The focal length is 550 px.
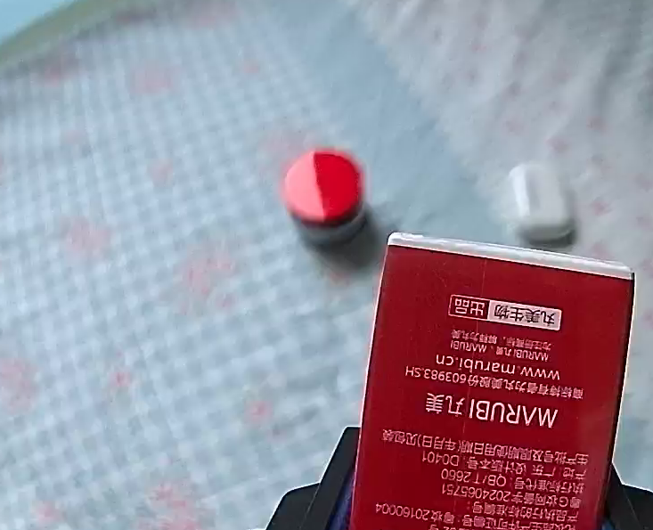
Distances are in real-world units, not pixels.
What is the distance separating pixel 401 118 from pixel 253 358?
213 millimetres

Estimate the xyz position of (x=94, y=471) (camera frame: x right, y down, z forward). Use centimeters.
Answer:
(-15.8, 12.6, 31.8)

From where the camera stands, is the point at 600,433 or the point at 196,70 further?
the point at 196,70

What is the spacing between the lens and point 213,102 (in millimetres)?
438

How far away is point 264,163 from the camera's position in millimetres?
406

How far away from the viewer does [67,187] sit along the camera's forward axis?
41.6 cm

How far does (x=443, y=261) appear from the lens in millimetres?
84

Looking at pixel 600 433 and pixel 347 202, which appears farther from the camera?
pixel 347 202

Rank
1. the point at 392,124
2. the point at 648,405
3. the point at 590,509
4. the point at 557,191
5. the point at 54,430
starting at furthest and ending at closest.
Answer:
the point at 392,124
the point at 557,191
the point at 54,430
the point at 648,405
the point at 590,509

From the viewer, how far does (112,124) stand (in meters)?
0.440

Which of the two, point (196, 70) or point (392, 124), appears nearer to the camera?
point (392, 124)

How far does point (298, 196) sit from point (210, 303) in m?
0.091

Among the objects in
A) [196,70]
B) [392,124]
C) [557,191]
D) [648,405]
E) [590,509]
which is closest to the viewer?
[590,509]

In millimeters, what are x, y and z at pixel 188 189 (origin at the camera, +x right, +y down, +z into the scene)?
(-105, -56, 402)

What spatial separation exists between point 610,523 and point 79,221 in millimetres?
413

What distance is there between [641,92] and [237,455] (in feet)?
1.432

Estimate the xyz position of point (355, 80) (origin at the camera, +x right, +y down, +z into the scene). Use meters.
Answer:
(0.018, -0.151, 0.436)

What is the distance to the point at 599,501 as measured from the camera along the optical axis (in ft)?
0.241

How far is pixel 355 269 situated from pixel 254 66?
212 millimetres

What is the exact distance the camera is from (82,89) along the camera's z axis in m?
0.464

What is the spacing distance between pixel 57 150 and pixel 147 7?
0.563ft

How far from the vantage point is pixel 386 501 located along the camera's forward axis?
0.080m

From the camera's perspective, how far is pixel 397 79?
17.07 inches
